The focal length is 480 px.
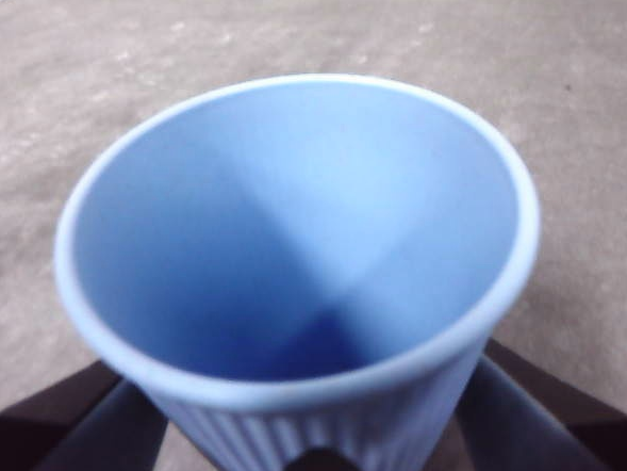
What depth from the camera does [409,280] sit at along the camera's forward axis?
121mm

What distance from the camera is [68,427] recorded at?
0.09 metres

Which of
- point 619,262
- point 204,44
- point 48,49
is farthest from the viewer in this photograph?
point 48,49

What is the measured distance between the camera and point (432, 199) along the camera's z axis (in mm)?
105

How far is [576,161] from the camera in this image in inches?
9.26

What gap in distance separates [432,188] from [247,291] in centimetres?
5.9

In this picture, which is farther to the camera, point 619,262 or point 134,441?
point 619,262

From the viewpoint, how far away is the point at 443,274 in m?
0.11

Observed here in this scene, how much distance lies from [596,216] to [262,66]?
0.884 ft

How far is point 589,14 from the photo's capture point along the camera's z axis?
1.127 ft

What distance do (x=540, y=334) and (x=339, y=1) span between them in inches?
15.30

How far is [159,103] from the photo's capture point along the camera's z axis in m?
0.36

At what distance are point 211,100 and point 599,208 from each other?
18.1 centimetres

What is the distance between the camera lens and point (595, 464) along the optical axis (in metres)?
0.09

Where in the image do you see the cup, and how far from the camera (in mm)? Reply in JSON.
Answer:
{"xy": [294, 246], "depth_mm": 133}

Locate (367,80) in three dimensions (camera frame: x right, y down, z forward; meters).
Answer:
(0.012, -0.034, 0.105)

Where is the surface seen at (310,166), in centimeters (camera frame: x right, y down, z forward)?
(-0.1, -1.7, 12.0)

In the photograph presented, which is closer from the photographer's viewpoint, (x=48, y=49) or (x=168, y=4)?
(x=48, y=49)
